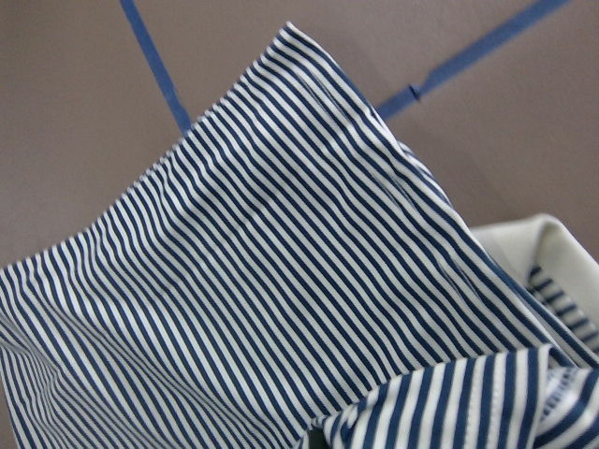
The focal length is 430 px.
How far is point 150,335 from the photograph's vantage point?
26.5cm

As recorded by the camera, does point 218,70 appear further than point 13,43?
No

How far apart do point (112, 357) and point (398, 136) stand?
0.722 feet

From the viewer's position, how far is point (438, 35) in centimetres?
23.5

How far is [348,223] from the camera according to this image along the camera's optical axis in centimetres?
23.7

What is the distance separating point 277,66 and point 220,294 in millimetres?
142

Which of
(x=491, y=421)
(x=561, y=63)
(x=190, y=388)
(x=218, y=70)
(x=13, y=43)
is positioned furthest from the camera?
(x=13, y=43)

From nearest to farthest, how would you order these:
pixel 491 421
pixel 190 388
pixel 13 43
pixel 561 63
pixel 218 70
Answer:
pixel 491 421
pixel 561 63
pixel 190 388
pixel 218 70
pixel 13 43

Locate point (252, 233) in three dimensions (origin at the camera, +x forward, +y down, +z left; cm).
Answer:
(25.5, 0.6, 2.9)

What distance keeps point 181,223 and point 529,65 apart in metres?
0.210

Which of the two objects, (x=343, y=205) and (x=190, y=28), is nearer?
(x=343, y=205)

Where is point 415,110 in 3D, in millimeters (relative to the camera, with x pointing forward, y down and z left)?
(234, -61, -62)

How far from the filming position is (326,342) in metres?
0.236

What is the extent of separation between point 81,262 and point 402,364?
0.711 feet

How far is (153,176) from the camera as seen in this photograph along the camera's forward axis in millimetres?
285

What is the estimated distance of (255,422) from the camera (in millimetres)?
245

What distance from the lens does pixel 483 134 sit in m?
0.222

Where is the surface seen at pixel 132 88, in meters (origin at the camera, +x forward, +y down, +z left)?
(0.304, -0.095, 0.118)

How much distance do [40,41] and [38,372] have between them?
0.252m

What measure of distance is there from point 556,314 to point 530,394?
0.048 meters

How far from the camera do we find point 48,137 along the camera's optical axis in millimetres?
323

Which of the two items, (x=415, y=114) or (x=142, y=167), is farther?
(x=142, y=167)

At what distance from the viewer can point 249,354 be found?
0.821 ft
